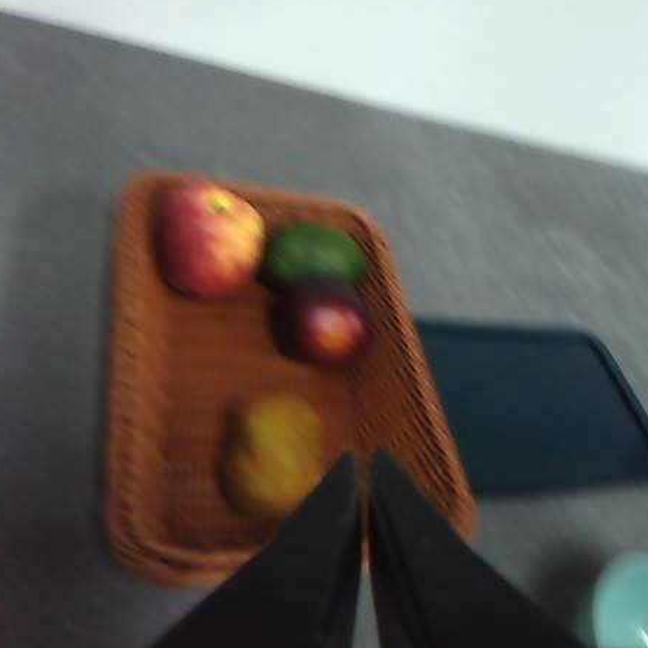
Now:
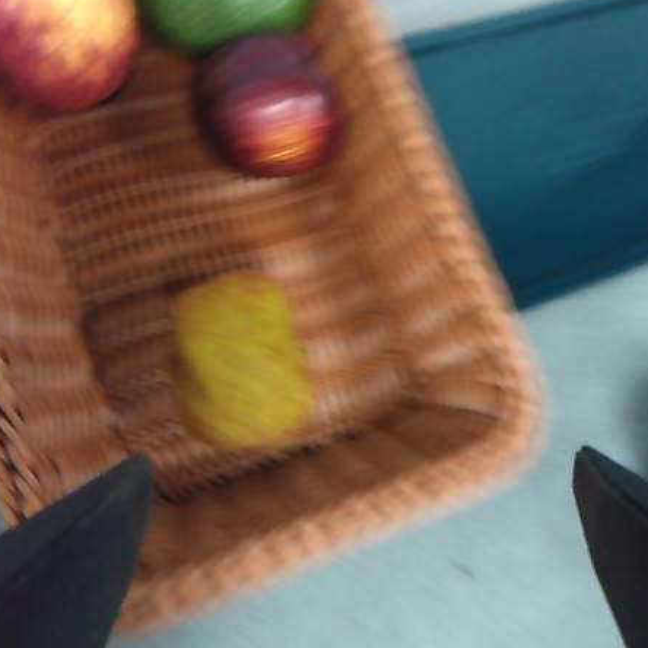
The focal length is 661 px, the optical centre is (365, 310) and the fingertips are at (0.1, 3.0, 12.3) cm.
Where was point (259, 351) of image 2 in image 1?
[297, 435]
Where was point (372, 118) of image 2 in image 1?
[388, 335]
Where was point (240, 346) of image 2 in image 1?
[285, 429]
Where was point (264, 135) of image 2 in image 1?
[320, 329]
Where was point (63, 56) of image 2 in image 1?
[220, 260]
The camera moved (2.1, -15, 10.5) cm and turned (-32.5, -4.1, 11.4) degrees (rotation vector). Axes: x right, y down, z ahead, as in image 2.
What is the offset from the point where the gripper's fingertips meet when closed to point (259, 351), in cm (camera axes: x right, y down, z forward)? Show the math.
Match in image 1: (297, 435)
Lens distortion: small
Corrected for the turn = (297, 435) rotated by (32.5, 4.1, -11.4) degrees = (331, 56)
Shift in y = 56 - 351 = -295 px
Pixels from centre = 56 - 310 = -254 px
Depth = (focal length * move down - pixels from centre * move ahead) / shift = (661 * (-15) - (-254) * 10.5) / (-295) = (-9915 - (-2667)) / (-295) = -7248 / (-295) = 24.6 cm
Right of the camera = (x - centre x) * depth / focal length = (259 - 365) * 24.6 / 661 = -3.9 cm
Down from the camera = (y - centre y) * depth / focal length = (351 - 310) * 24.6 / 661 = 1.5 cm
Offset = (right, down, depth) - fingertips = (-3.9, 1.5, 24.6) - (0.1, 3.0, 12.3) = (-4.0, -1.5, 12.3) cm
Would closing now pinch that exact spot? no
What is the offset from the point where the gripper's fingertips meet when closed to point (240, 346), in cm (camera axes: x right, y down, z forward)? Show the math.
Match in image 1: (285, 429)
Lens distortion: small
Corrected for the turn = (285, 429) rotated by (32.5, 4.1, -11.4) degrees = (317, 52)
Shift in y = 52 - 346 = -294 px
Pixels from centre = 52 - 310 = -258 px
Depth = (focal length * move down - pixels from centre * move ahead) / shift = (661 * (-15) - (-258) * 10.5) / (-294) = (-9915 - (-2709)) / (-294) = -7206 / (-294) = 24.5 cm
Right of the camera = (x - centre x) * depth / focal length = (240 - 365) * 24.5 / 661 = -4.6 cm
Down from the camera = (y - centre y) * depth / focal length = (346 - 310) * 24.5 / 661 = 1.3 cm
Offset = (right, down, depth) - fingertips = (-4.6, 1.3, 24.5) - (0.1, 3.0, 12.3) = (-4.7, -1.7, 12.2) cm
Would closing now pinch that exact spot? no
